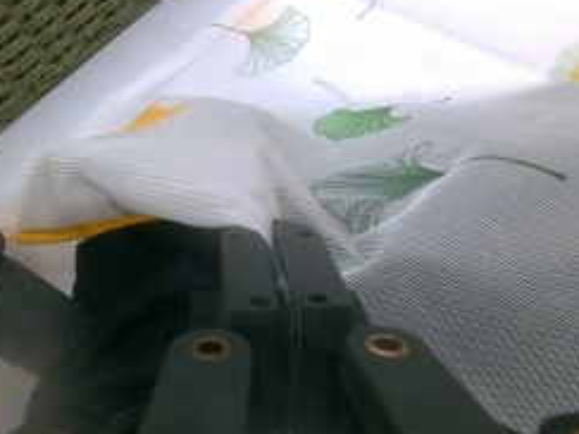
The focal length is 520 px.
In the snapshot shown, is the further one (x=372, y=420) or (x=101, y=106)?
(x=101, y=106)

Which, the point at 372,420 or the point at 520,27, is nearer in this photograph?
the point at 372,420

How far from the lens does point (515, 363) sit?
13.0cm

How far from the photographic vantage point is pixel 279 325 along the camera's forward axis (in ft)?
0.27

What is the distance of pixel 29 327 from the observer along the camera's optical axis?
0.491 feet

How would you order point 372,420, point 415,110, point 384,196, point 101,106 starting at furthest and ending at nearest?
point 101,106 > point 415,110 > point 384,196 > point 372,420

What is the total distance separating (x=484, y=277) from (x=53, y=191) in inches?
5.11

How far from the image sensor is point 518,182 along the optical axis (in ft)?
0.57

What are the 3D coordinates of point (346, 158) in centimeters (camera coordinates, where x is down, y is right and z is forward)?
(-2.5, 2.4, 23.0)

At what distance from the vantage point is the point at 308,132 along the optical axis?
244mm

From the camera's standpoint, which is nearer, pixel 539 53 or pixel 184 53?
pixel 539 53

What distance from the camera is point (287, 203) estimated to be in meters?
0.16

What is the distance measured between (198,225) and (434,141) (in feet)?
0.42

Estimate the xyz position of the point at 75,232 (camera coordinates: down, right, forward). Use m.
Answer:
(0.005, -0.070, 0.161)

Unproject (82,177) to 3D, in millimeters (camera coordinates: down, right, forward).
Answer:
(-12, -64, 154)

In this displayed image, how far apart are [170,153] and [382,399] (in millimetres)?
115

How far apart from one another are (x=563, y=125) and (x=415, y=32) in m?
0.10

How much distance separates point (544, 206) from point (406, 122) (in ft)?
0.28

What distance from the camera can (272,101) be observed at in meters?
0.26

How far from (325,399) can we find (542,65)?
207 mm

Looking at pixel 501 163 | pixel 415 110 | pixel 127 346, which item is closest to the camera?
pixel 127 346

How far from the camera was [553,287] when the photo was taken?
0.14 meters

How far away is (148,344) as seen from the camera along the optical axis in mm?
143
